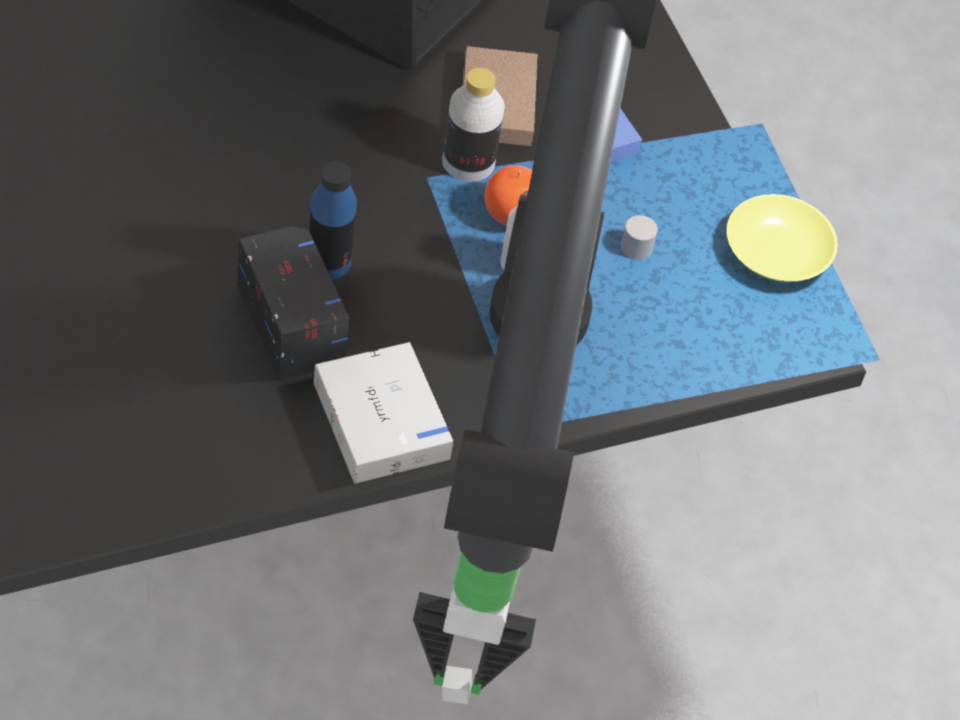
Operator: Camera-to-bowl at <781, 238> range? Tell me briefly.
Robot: The camera is 2.54 m from the bowl at <781, 238>.
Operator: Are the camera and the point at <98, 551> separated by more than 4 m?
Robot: No
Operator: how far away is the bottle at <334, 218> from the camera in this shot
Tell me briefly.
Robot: 2.36 m.
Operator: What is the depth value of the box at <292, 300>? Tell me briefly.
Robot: I'd estimate 2.32 m.
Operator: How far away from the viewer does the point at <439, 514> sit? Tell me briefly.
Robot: Depth: 3.14 m.
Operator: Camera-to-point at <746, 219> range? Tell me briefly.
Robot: 2.53 m or so.
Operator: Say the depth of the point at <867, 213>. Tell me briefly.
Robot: That's 3.55 m.
